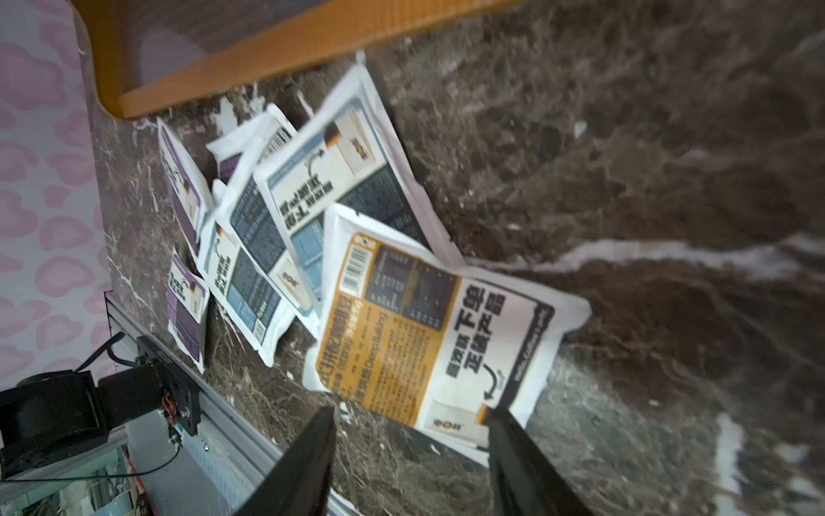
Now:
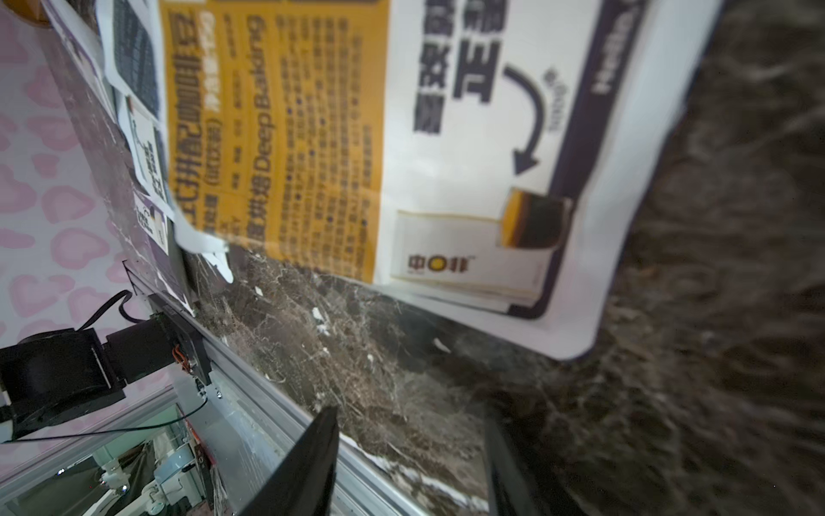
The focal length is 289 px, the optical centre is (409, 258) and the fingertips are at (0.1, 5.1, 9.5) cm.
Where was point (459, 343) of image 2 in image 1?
[446, 451]
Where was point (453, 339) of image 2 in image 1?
[443, 448]
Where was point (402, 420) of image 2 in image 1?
[399, 492]
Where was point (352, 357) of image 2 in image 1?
[367, 443]
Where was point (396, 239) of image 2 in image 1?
[429, 411]
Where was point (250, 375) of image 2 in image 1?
[250, 434]
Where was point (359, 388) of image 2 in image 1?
[367, 465]
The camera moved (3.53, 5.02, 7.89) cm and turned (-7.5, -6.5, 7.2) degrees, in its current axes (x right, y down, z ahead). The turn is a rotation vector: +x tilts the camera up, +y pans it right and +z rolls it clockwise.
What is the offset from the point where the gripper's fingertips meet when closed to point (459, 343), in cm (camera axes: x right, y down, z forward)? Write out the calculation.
Same point in image 1: (446, 451)
Lens distortion: small, but non-square pixels can throw off triangulation
Depth by eye ≈ 9.5 cm
Right of the camera ≈ 1.7 cm
Down from the camera ≈ 2.6 cm
From the fingertips = (right, down, depth) − fingertips = (1.7, 2.6, 9.5) − (0.1, 5.1, 9.5) = (1.6, -2.5, 0.0) cm
Is that point where the fingertips would close? no
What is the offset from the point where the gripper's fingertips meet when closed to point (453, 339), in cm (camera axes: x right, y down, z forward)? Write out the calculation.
Same point in image 1: (443, 448)
Lens distortion: small, but non-square pixels can throw off triangulation
Depth by eye ≈ 9.6 cm
Right of the camera ≈ 1.4 cm
Down from the camera ≈ 2.5 cm
From the fingertips = (right, down, depth) − fingertips = (1.4, 2.5, 9.6) − (0.1, 5.1, 9.5) = (1.3, -2.6, 0.1) cm
Is that point where the fingertips would close? no
